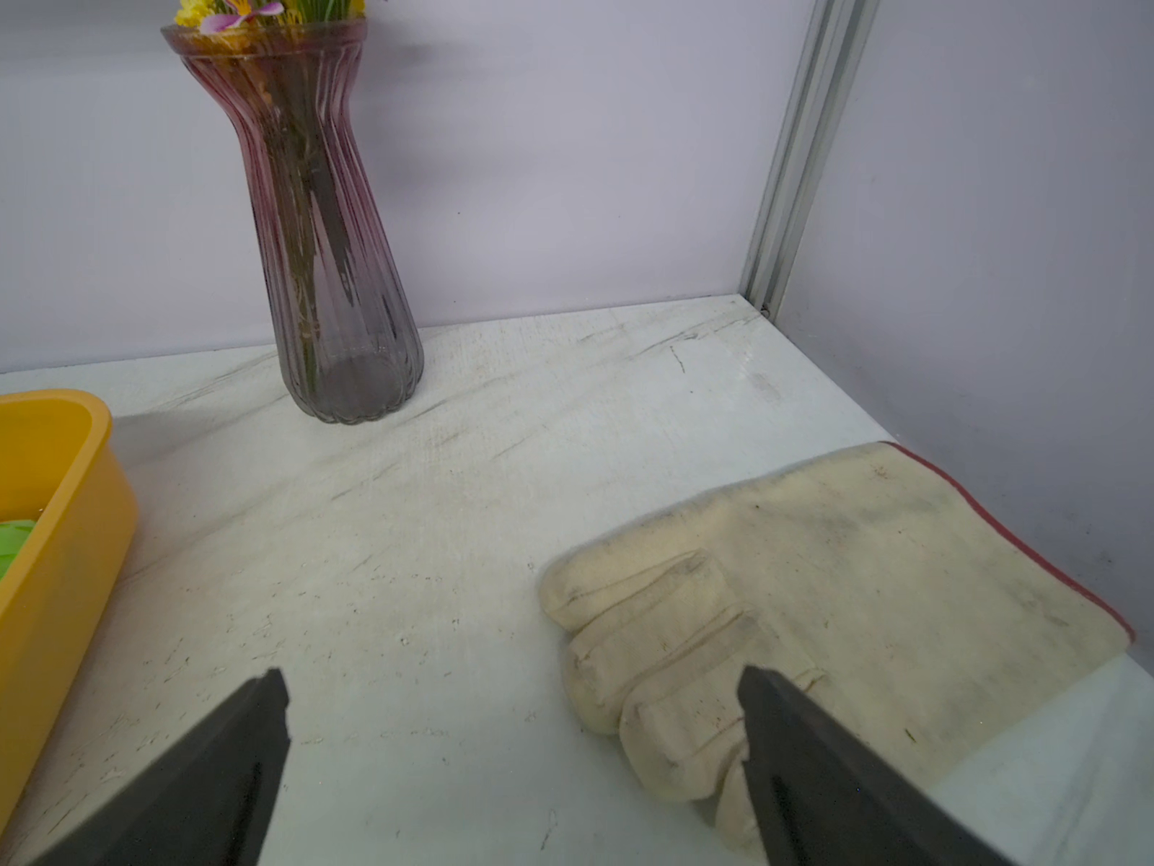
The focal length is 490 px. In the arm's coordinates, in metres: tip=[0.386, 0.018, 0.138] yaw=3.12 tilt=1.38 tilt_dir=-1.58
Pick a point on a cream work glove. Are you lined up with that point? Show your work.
Cream work glove: at (834, 600)
Where the gripper would land if lowered straight down: below the picture
Gap right in the picture ≈ 0.154 m
Gap up in the picture ≈ 0.097 m
Picture right, in the arm's axes = (cos(yaw), sin(yaw)) = (cos(3.12), sin(3.12)) = (-1.000, 0.022)
Picture up, in the arm's axes = (-sin(yaw), cos(yaw)) = (-0.022, -1.000)
Move = gap right × picture right + gap up × picture up = 0.154 × (-1.000, 0.022) + 0.097 × (-0.022, -1.000) = (-0.156, -0.094) m
New position = tip + move = (0.386, 0.018) + (-0.156, -0.094) = (0.230, -0.076) m
Length of the move = √((-0.156)² + (-0.094)²) = 0.182 m
Lined up (within 0.02 m)? 0.182 ≥ 0.02, so no
